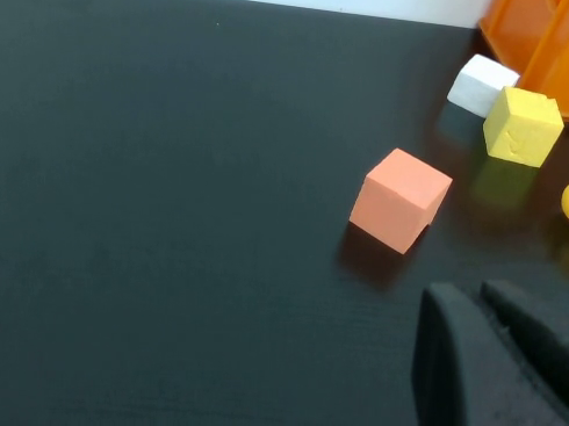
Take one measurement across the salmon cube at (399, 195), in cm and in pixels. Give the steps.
Actual size: about 5.2 cm
Edges: (375, 238), (420, 161)
Size in pixels = sqrt((420 - 375)^2 + (238 - 161)^2) = 89 px
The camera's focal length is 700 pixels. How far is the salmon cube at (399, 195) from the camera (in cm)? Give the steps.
Distance from the camera = focal length * actual size / size in pixels = 700 * 5.2 / 89 = 40.9 cm
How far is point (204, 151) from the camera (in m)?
0.450
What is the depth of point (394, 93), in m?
0.544
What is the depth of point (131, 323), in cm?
33.8
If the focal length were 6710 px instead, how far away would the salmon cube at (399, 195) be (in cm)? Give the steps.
Distance from the camera = focal length * actual size / size in pixels = 6710 * 5.2 / 89 = 392.0 cm
